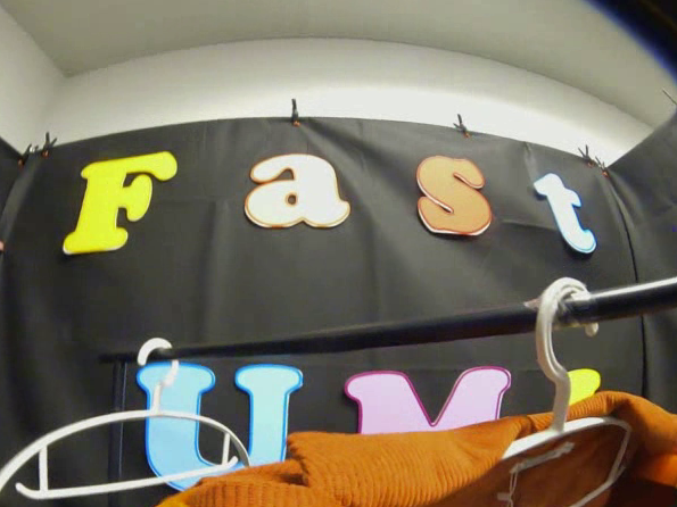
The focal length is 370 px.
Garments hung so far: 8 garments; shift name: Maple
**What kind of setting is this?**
It is an indoor space with a dark cloth backdrop hung in front of pale walls.

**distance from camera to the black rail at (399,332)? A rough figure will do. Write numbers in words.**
Twenty-three centimetres.

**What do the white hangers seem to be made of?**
Plastic

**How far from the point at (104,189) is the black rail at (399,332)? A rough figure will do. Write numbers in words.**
Ninety-two centimetres.

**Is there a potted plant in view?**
No, there isn't one.

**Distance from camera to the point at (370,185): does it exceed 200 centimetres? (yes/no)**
No.

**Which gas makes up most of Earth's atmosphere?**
Nitrogen

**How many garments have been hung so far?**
So far, 8 garments have been hung.

